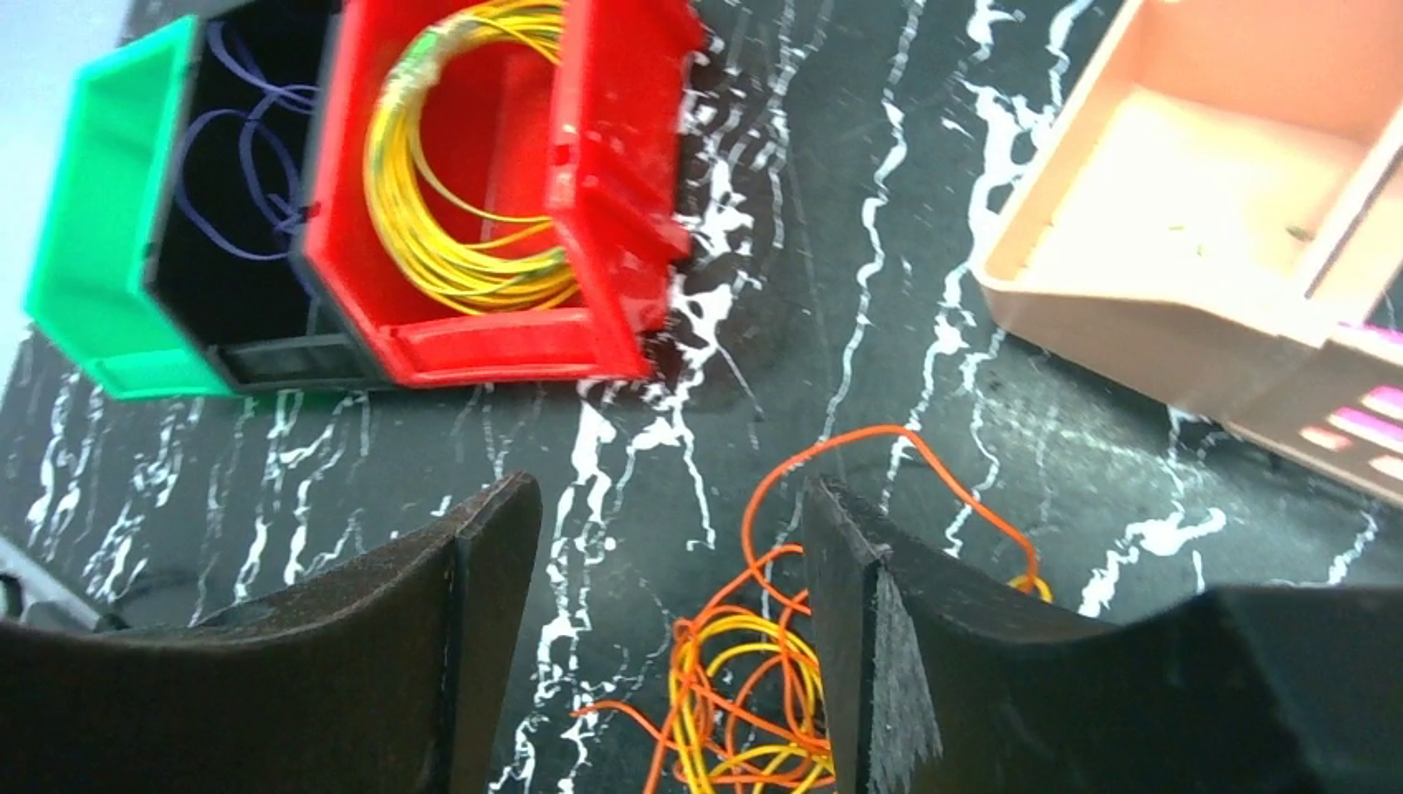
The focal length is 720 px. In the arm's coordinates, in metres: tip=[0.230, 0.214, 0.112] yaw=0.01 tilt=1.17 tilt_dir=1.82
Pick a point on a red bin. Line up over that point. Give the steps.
Red bin: at (596, 123)
Spot straight below the gripper: (826, 520)
Gap right in the picture ≈ -0.041 m
Gap up in the picture ≈ 0.117 m
Picture right, in the arm's axes = (cos(yaw), sin(yaw)) = (cos(0.01), sin(0.01)) = (1.000, 0.010)
Picture up, in the arm's axes = (-sin(yaw), cos(yaw)) = (-0.010, 1.000)
Move = gap right × picture right + gap up × picture up = -0.041 × (1.000, 0.010) + 0.117 × (-0.010, 1.000) = (-0.042, 0.117) m
New position = tip + move = (0.230, 0.214) + (-0.042, 0.117) = (0.188, 0.331) m
Distance to move = √((-0.042)² + 0.117²) = 0.124 m
Already lined up (within 0.02 m)? 0.124 ≥ 0.02, so no
